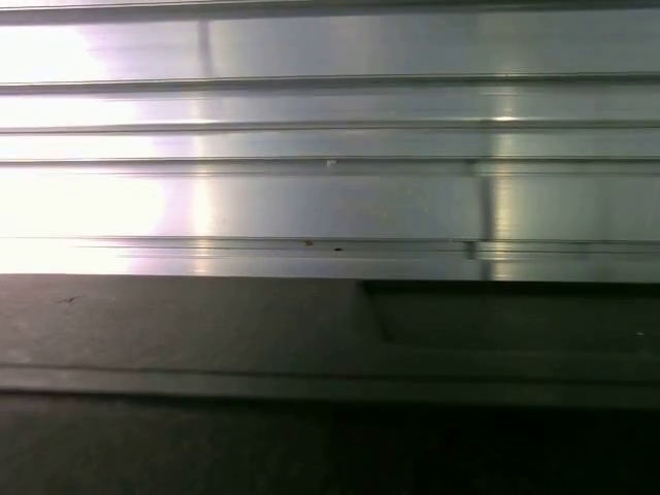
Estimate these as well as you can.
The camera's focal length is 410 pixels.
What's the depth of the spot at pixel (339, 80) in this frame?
0.202 m
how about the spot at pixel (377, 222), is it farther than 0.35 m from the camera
no
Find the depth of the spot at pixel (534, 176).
0.219 m
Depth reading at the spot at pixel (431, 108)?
0.200 m
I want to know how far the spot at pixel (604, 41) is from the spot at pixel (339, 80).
0.128 m
